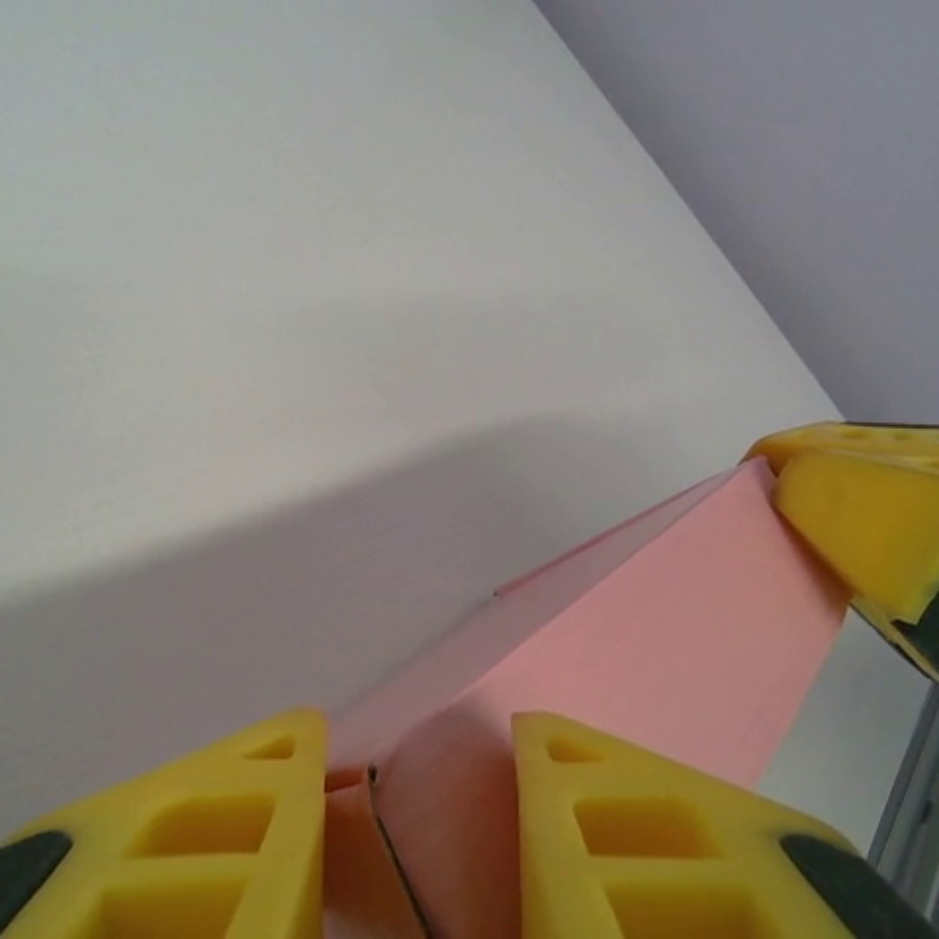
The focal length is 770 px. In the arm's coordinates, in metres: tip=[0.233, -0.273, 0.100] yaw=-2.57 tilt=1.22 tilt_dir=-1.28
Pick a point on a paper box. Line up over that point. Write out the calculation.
Paper box: at (666, 626)
Going straight down, the gripper lands at: (439, 754)
Error right in the image ≈ 0.035 m
Error up in the image ≈ 0.024 m
Image right, in the arm's axes = (cos(yaw), sin(yaw)) = (cos(-2.57), sin(-2.57)) = (-0.841, -0.541)
Image up, in the arm's axes = (-sin(yaw), cos(yaw)) = (0.541, -0.841)
Move = error right · image right + error up · image up = 0.035 · (-0.841, -0.541) + 0.024 · (0.541, -0.841) = (-0.016, -0.039) m
Goal = tip + move = (0.233, -0.273) + (-0.016, -0.039) = (0.217, -0.312) m
Length of the move = √((-0.016)² + (-0.039)²) = 0.042 m
Lined up before the move (within 0.02 m)? 0.042 ≥ 0.02, so no
